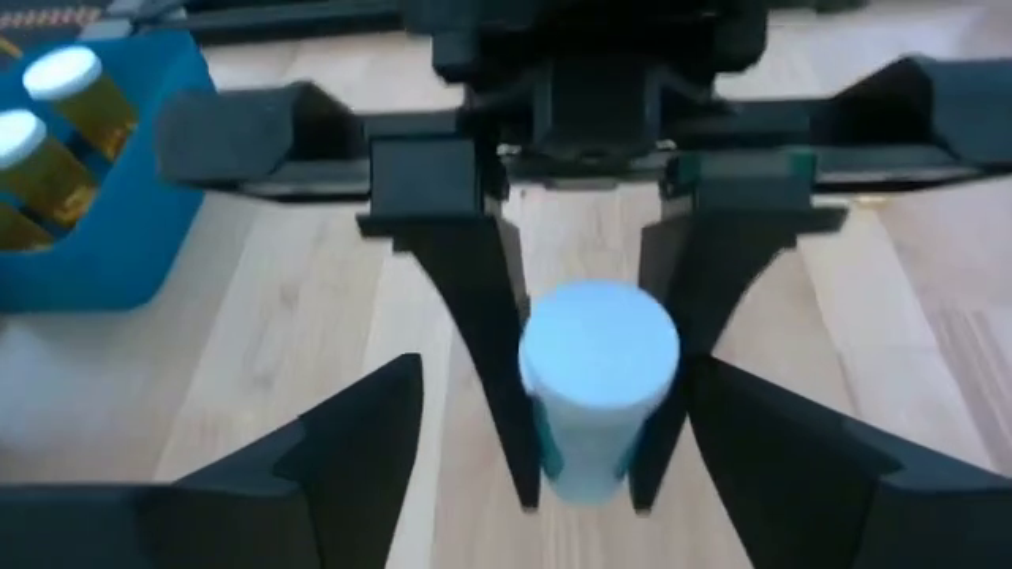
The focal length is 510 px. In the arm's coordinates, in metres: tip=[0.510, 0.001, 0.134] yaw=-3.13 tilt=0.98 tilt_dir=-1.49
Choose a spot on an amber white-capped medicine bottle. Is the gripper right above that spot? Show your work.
Amber white-capped medicine bottle: at (598, 342)
Going straight down, the gripper lands at: (557, 379)
Error right in the picture ≈ 0.007 m
Error up in the picture ≈ -0.004 m
Picture right, in the arm's axes = (cos(yaw), sin(yaw)) = (cos(-3.13), sin(-3.13)) = (-1.000, -0.012)
Picture up, in the arm's axes = (-sin(yaw), cos(yaw)) = (0.012, -1.000)
Move = error right · picture right + error up · picture up = 0.007 · (-1.000, -0.012) + (-0.004) · (0.012, -1.000) = (-0.007, 0.004) m
Target = tip + move = (0.510, 0.001) + (-0.007, 0.004) = (0.503, 0.005) m
Length of the move = √((-0.007)² + 0.004²) = 0.008 m
Lined up (within 0.02 m)? 0.008 < 0.02, so yes
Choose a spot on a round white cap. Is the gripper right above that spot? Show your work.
Round white cap: at (60, 73)
Going straight down, the gripper lands at: (557, 379)
Error right in the picture ≈ -0.306 m
Error up in the picture ≈ 0.255 m
Picture right, in the arm's axes = (cos(yaw), sin(yaw)) = (cos(-3.13), sin(-3.13)) = (-1.000, -0.012)
Picture up, in the arm's axes = (-sin(yaw), cos(yaw)) = (0.012, -1.000)
Move = error right · picture right + error up · picture up = -0.306 · (-1.000, -0.012) + 0.255 · (0.012, -1.000) = (0.309, -0.251) m
Target = tip + move = (0.510, 0.001) + (0.309, -0.251) = (0.819, -0.250) m
Length of the move = √(0.309² + (-0.251)²) = 0.398 m
Lined up (within 0.02 m)? 0.398 ≥ 0.02, so no
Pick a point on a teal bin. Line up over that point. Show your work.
Teal bin: at (103, 267)
Going straight down, the gripper lands at: (557, 379)
Error right in the picture ≈ -0.239 m
Error up in the picture ≈ 0.120 m
Picture right, in the arm's axes = (cos(yaw), sin(yaw)) = (cos(-3.13), sin(-3.13)) = (-1.000, -0.012)
Picture up, in the arm's axes = (-sin(yaw), cos(yaw)) = (0.012, -1.000)
Move = error right · picture right + error up · picture up = -0.239 · (-1.000, -0.012) + 0.120 · (0.012, -1.000) = (0.240, -0.117) m
Target = tip + move = (0.510, 0.001) + (0.240, -0.117) = (0.750, -0.116) m
Length of the move = √(0.240² + (-0.117)²) = 0.267 m
Lined up to begin with (within 0.02 m)? 0.267 ≥ 0.02, so no
